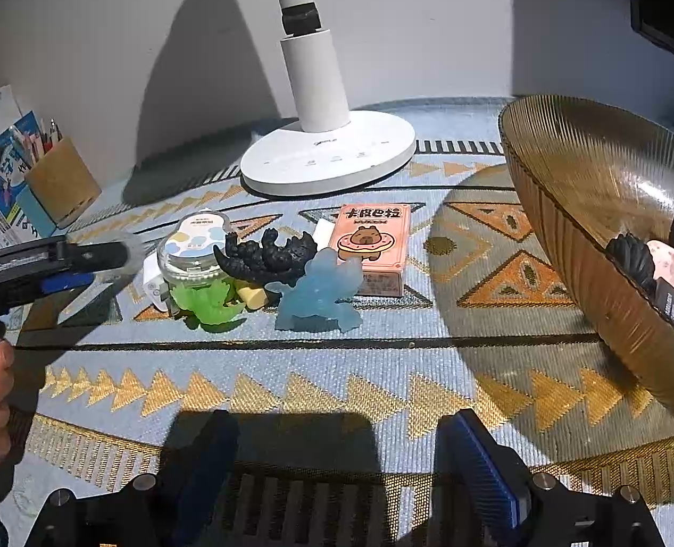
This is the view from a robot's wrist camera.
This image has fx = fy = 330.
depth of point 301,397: 5.2 inches
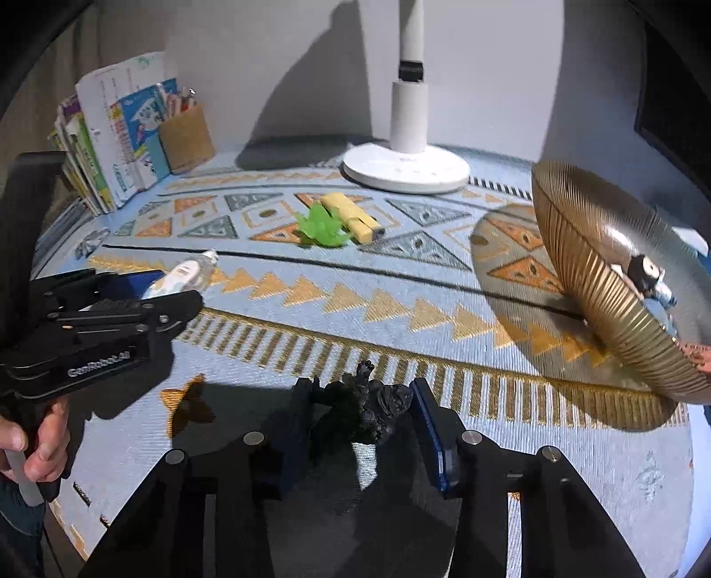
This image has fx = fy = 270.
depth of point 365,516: 3.7 inches
